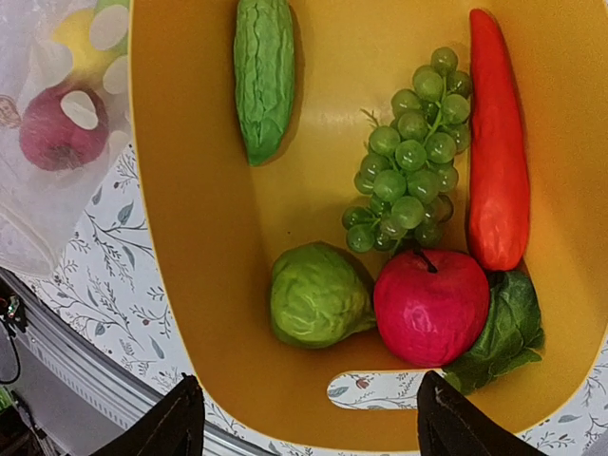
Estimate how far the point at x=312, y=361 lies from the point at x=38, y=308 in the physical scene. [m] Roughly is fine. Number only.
0.46
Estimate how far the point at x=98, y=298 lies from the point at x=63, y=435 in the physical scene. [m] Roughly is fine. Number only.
0.54
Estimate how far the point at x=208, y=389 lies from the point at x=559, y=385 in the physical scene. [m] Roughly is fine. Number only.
0.18
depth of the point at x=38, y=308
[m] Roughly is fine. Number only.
0.38
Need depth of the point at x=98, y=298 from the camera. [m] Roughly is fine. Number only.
0.33
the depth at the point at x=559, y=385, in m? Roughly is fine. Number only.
0.12
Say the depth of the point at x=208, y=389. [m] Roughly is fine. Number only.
0.15
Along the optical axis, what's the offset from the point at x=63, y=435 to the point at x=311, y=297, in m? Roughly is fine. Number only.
-0.31
